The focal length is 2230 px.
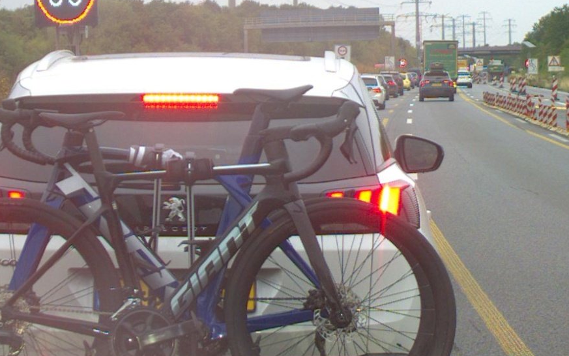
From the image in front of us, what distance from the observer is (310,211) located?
6.84 metres

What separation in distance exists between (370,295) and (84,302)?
0.91 metres

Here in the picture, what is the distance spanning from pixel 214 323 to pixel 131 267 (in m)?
0.51

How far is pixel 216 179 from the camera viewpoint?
21.4 feet

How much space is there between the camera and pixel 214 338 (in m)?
6.49

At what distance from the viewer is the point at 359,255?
7159 mm

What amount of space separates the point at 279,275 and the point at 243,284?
352mm

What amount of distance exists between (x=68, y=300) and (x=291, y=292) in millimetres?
706

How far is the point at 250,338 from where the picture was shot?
21.1 ft

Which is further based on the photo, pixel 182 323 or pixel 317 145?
pixel 317 145

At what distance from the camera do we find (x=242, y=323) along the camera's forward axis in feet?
21.1

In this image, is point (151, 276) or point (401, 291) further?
point (401, 291)

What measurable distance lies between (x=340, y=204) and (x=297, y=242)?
0.46 metres

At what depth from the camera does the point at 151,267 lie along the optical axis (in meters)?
6.71

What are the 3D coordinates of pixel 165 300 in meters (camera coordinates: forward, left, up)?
(6.94, 0.37, -0.38)

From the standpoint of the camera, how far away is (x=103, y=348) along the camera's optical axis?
21.1 feet

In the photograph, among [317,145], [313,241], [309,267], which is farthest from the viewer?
[317,145]

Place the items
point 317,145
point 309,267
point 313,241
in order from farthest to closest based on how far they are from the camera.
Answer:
point 317,145, point 309,267, point 313,241

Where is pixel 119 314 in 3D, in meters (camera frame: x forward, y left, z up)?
(6.51, 0.48, -0.39)

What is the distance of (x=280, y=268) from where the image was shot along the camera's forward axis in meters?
6.60

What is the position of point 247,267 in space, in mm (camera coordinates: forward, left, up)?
(6551, 109, -260)

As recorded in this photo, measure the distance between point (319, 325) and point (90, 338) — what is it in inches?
29.2

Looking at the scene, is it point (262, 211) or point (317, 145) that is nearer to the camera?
point (262, 211)
